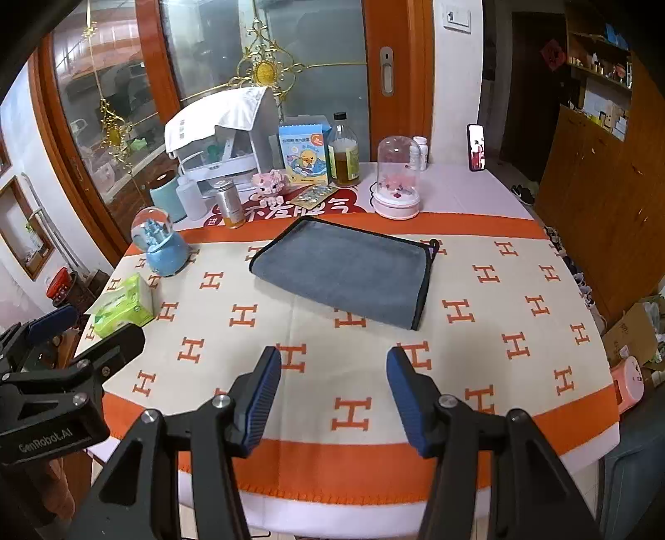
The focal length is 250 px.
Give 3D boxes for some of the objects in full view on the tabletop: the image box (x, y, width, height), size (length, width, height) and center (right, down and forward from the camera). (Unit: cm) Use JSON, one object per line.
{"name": "gray towel", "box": [249, 216, 190, 113], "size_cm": [28.9, 18.2, 2.8], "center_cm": [2.3, -1.4, 43.7]}

